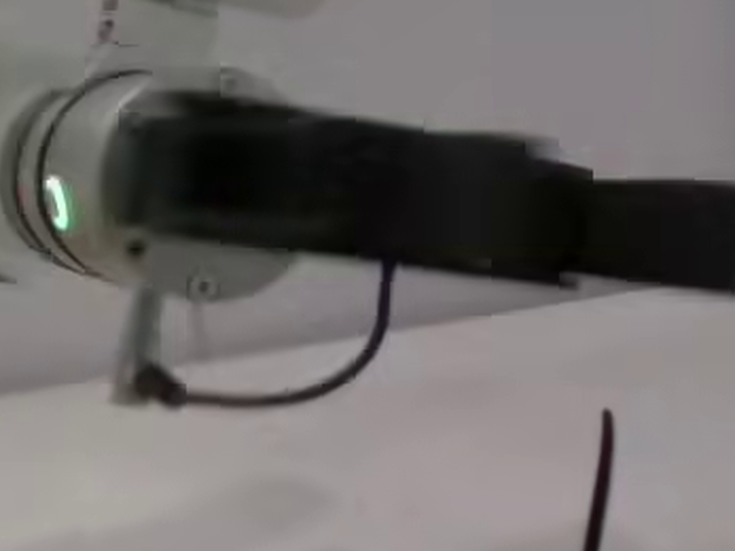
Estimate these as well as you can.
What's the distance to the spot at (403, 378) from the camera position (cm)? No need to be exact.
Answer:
69 centimetres
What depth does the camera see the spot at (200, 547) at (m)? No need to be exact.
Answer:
0.54 metres
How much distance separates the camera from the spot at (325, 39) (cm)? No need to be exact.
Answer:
71 centimetres
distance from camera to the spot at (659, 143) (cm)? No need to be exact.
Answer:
78 centimetres
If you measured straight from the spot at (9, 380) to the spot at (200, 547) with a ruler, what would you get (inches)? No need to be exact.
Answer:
9 inches
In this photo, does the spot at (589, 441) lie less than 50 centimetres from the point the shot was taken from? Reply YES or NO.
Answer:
NO
